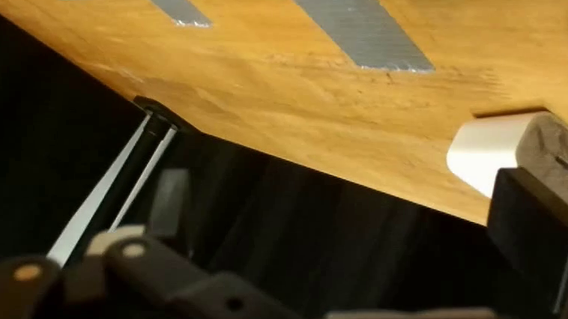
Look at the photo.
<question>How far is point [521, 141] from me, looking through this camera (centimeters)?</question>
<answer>20.9 cm</answer>
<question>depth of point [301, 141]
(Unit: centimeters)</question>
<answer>48.6 cm</answer>
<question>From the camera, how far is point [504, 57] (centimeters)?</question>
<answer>19.4 cm</answer>
